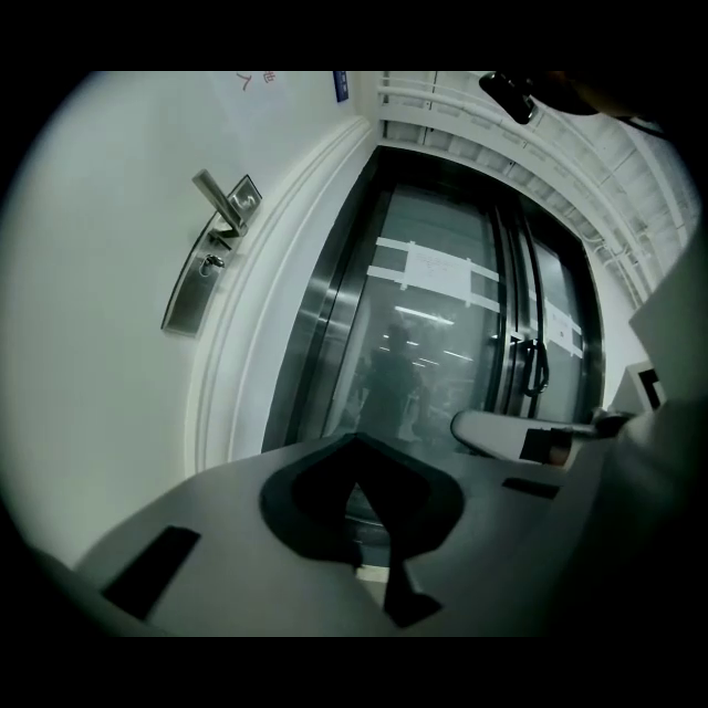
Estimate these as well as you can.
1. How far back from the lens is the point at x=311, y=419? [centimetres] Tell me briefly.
It's 62.6 centimeters away.
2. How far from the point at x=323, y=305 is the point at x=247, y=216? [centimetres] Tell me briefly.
36.4 centimeters or so.
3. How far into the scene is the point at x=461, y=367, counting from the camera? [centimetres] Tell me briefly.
The point at x=461, y=367 sits about 61.8 centimeters away.
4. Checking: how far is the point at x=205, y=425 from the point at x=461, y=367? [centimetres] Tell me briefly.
About 84.3 centimeters apart.
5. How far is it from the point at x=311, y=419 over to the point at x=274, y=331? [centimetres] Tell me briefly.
Roughly 37.4 centimeters.
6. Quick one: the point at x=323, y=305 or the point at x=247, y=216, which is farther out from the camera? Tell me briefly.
The point at x=323, y=305 is the farther one.
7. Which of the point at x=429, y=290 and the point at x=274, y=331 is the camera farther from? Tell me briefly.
The point at x=429, y=290 is further away.
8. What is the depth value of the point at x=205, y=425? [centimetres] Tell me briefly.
The camera is 26.6 centimeters from the point at x=205, y=425.
